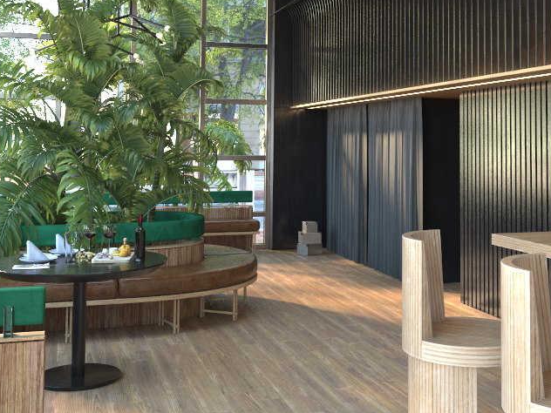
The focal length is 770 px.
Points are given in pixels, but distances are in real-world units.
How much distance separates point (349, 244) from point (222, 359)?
4.78 meters

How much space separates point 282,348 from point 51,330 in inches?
76.4

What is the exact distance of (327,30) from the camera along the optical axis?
9607 millimetres

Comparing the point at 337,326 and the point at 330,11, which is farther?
the point at 330,11

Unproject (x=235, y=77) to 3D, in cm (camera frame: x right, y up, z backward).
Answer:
(-58, 187, -1113)

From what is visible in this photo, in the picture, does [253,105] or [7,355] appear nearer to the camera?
[7,355]

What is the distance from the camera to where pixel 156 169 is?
6.68 meters

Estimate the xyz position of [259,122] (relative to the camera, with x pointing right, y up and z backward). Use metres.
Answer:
(-0.24, 1.23, -11.28)

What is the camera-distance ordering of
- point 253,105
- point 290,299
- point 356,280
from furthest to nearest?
point 253,105
point 356,280
point 290,299

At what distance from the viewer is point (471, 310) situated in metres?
7.16

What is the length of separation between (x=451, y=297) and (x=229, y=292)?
2.23 m

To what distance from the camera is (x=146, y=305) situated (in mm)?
6720

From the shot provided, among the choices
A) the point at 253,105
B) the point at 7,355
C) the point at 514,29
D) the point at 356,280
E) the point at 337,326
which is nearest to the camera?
the point at 7,355

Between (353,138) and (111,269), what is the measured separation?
5725 mm

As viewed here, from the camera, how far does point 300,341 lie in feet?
20.0

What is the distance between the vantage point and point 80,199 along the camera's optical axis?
6.14 meters

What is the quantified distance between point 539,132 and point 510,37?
3.00 feet

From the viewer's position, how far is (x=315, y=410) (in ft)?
15.0

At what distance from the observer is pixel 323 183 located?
11.4 m

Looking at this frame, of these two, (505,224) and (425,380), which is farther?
(505,224)

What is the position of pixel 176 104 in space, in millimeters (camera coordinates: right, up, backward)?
(-921, 954, -7215)

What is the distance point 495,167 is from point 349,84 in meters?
2.62

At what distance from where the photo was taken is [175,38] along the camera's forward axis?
733cm
